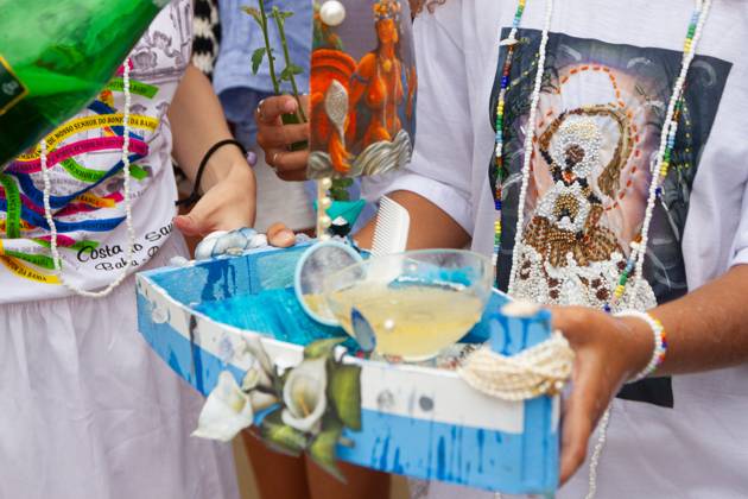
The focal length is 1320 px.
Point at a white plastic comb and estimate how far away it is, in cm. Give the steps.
Location: (391, 228)
Edges: (387, 253), (393, 201)
Span in the image = sqrt((393 - 387)^2 + (253 - 201)^2) = 52 px
Physical span ≈ 4.6 cm
Distance from the camera = focal length * physical span / span in the image = 1320 * 4.6 / 52 = 116.8 cm
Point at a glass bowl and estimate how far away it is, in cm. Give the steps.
Location: (411, 299)
Edges: (330, 310), (490, 289)
Span in the image = sqrt((490 - 330)^2 + (310 - 289)^2) = 161 px
Physical span ≈ 12.4 cm
Distance from the camera = focal length * physical span / span in the image = 1320 * 12.4 / 161 = 101.7 cm
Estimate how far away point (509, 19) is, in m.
1.251
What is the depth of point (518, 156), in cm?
125.1
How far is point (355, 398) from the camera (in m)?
0.953
